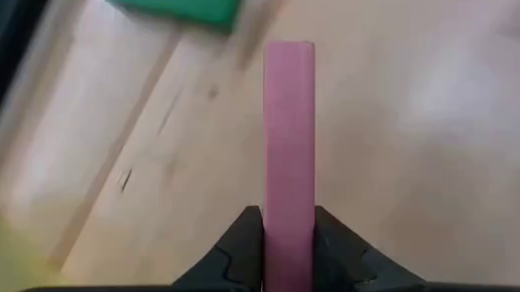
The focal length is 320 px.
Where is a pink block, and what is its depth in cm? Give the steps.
Pixel: (288, 165)
Opposite edges: (265, 175), (314, 175)
Size in pixels = 314 − 265 = 49 px
Physical size ≈ 1.2 cm
Distance = focal length × physical size / size in pixels = 320 × 1.2 / 49 = 7.8 cm
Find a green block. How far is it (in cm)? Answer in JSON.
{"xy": [172, 2], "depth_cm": 16.2}
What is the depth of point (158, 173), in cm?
17.5
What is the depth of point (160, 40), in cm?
17.4
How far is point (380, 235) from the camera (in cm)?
14.5
